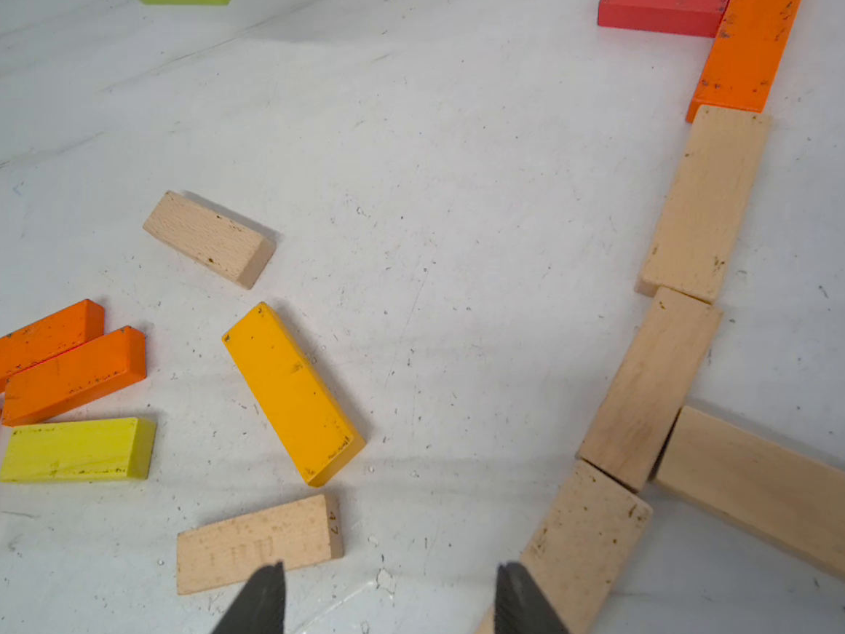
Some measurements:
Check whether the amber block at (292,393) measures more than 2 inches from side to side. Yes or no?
No.

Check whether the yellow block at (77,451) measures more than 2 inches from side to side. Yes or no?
No.

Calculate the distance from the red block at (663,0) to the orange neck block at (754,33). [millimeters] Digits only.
48

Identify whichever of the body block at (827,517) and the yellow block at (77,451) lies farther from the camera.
yellow block

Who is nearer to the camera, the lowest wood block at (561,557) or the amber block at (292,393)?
lowest wood block

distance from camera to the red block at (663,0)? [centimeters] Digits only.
25.8

